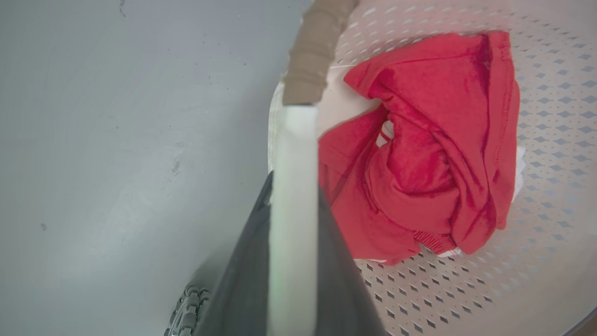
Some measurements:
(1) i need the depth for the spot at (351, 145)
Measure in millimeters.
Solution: 227 millimeters
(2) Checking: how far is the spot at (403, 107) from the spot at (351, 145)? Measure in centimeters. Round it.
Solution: 6 centimeters
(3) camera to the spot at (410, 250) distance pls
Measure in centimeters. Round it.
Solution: 23 centimeters
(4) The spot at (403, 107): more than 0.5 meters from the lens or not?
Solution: no
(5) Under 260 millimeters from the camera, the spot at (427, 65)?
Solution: yes
